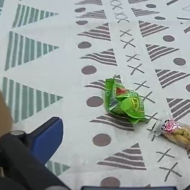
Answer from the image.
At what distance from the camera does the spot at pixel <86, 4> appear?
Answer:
Relative to the camera, the spot at pixel <86, 4> sits at a depth of 39 cm.
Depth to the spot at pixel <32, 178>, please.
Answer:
The camera is separated from the spot at pixel <32, 178> by 7 cm.
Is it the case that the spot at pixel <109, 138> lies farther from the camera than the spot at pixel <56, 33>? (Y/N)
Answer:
N.
